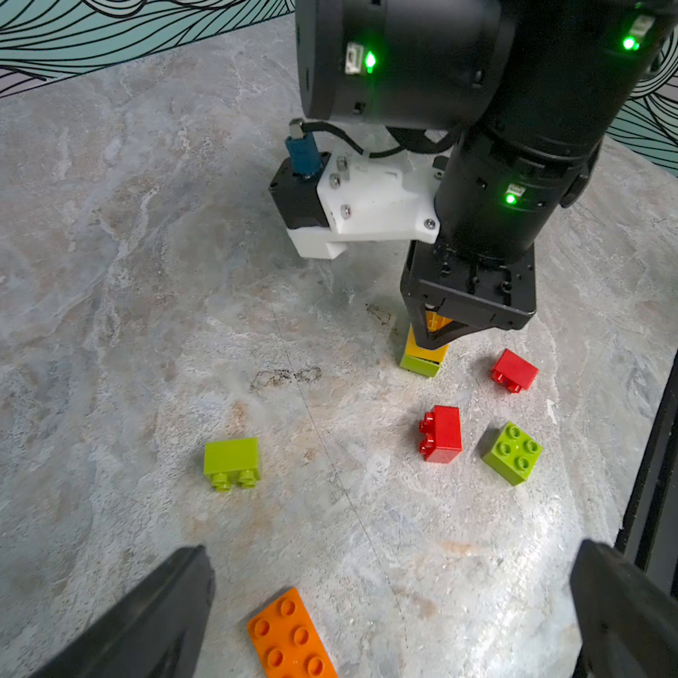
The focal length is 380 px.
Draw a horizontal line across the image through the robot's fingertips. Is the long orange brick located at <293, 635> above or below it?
Below
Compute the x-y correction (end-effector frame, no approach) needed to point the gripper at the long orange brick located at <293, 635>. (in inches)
Left 2.2 inches, then down 5.9 inches
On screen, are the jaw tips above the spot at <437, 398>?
No
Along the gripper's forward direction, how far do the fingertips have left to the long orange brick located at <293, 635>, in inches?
2.4 inches
